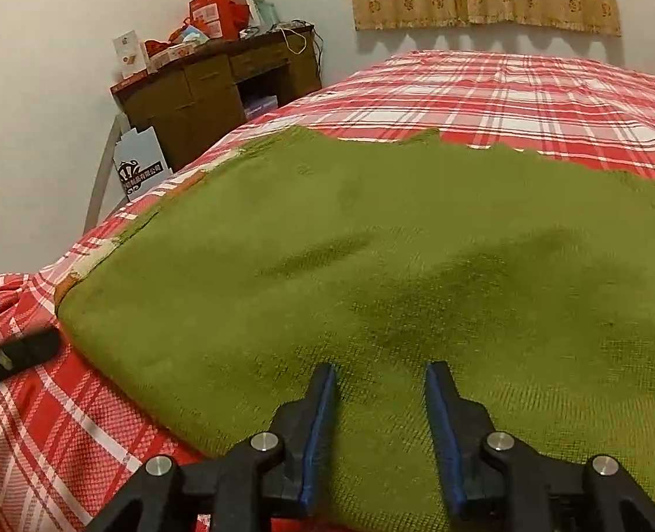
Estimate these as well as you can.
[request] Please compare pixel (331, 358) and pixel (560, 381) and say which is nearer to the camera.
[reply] Should be pixel (560, 381).
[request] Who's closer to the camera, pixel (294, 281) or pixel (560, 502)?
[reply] Looks like pixel (560, 502).
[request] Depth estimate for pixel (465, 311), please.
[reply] 4.6 inches, roughly.
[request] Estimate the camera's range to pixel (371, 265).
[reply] It's roughly 5.7 inches from the lens.
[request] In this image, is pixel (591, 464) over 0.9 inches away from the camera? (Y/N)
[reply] Y
